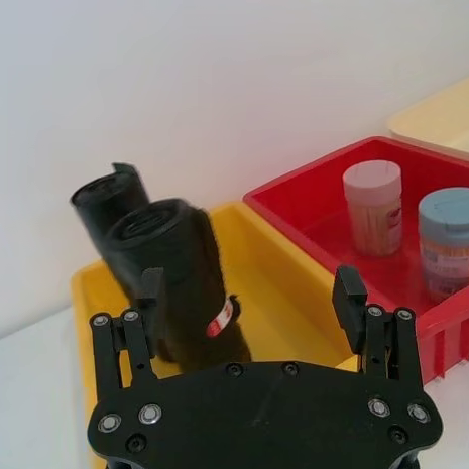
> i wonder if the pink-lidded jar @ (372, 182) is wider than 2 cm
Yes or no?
yes
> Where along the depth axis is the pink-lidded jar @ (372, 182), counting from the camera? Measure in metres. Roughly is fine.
0.34 m
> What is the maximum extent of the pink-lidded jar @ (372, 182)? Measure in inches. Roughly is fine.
3 in
